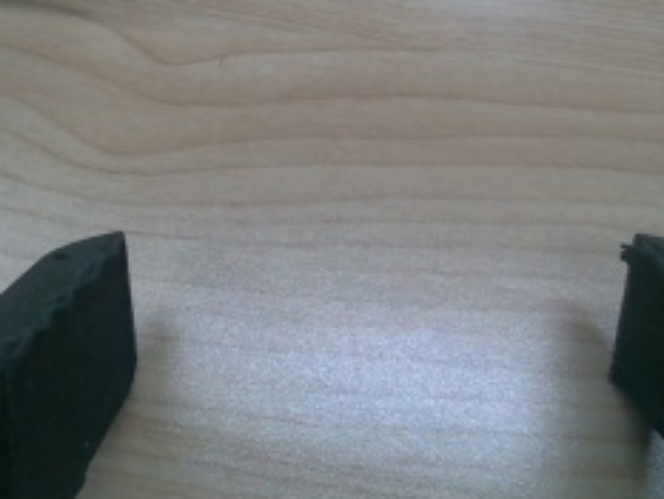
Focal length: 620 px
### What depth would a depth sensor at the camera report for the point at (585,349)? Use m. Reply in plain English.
About 0.109 m.

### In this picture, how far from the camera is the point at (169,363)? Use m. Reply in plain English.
It's about 0.106 m away.

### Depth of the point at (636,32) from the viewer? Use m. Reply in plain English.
Maybe 0.142 m.

